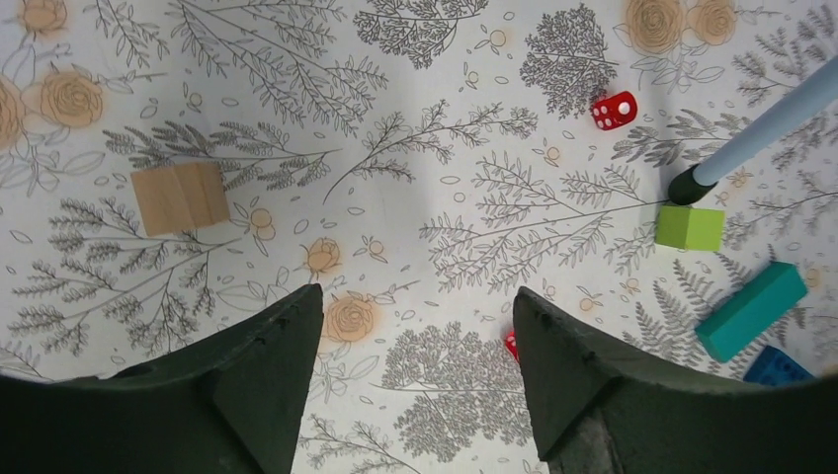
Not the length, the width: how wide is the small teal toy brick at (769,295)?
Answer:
2.8 cm.
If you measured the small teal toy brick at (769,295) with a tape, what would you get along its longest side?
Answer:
7.8 cm.
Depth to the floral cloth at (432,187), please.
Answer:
24.1 cm.
